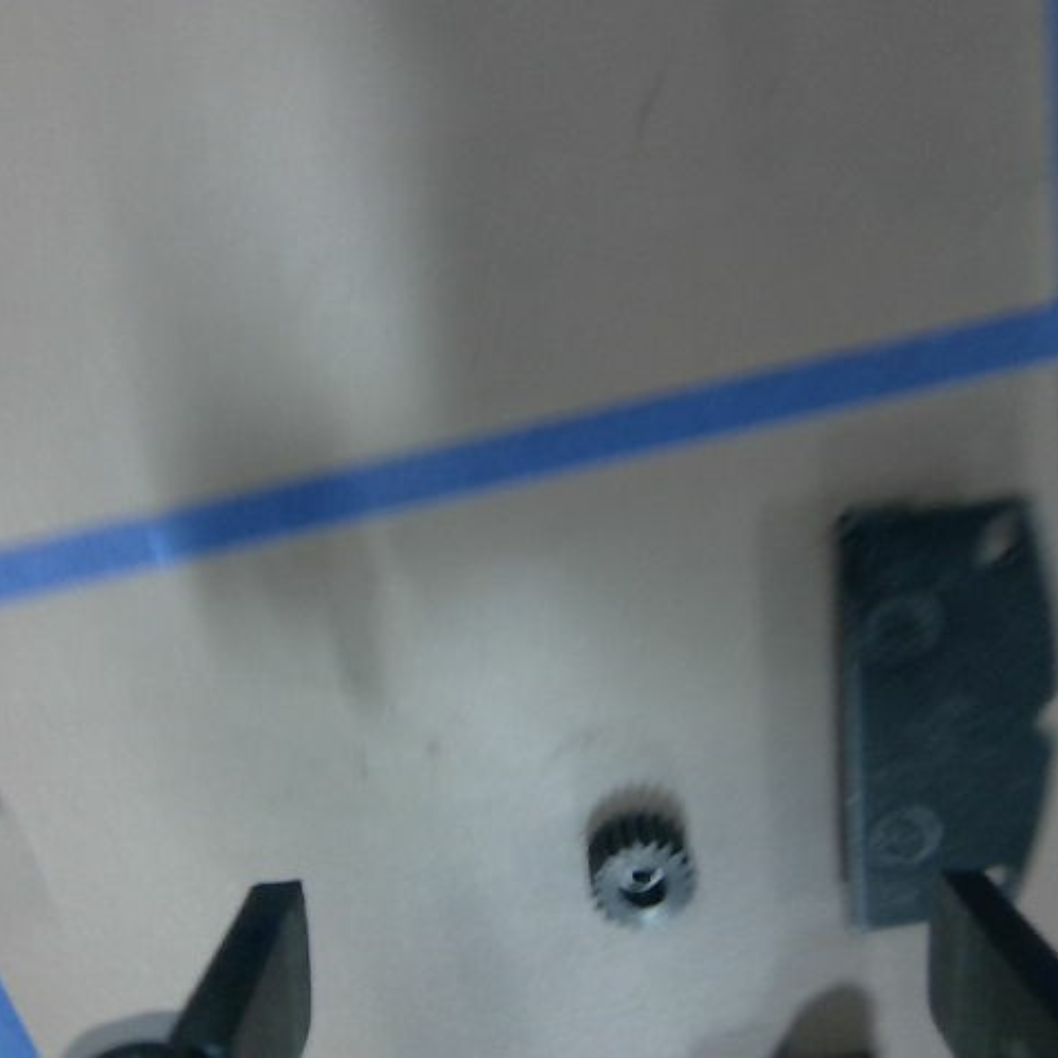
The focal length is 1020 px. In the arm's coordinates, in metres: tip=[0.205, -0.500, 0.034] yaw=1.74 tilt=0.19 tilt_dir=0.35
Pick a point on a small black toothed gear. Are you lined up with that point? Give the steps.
Small black toothed gear: pixel (642, 869)
Where the gripper would land: (587, 750)
Error right in the picture ~ 0.011 m
Error up in the picture ~ -0.024 m
Picture right, in the arm's axes = (cos(yaw), sin(yaw)) = (cos(1.74), sin(1.74)) = (-0.168, 0.986)
Picture up, in the arm's axes = (-sin(yaw), cos(yaw)) = (-0.986, -0.168)
Move = error right * picture right + error up * picture up = 0.011 * (-0.168, 0.986) + (-0.024) * (-0.986, -0.168) = (0.022, 0.015) m
Goal = tip + move = (0.205, -0.500) + (0.022, 0.015) = (0.227, -0.485) m
Length of the move = sqrt(0.022**2 + 0.015**2) = 0.027 m
Lined up (within 0.02 m)? 0.027 >= 0.02, so no
